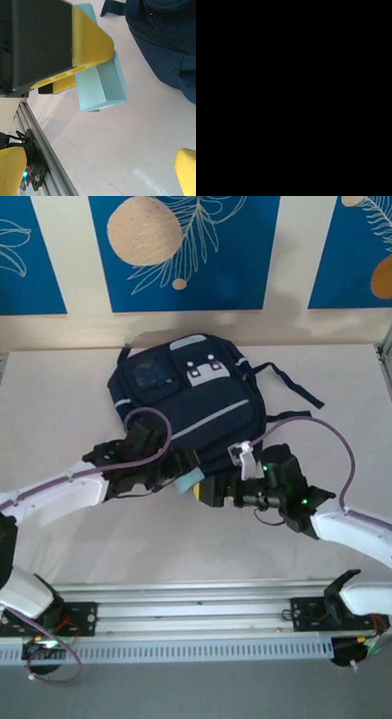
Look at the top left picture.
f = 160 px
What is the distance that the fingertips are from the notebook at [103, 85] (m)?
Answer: 0.044
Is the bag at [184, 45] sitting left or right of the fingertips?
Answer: right
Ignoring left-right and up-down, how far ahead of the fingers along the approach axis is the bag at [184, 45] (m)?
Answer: 0.066
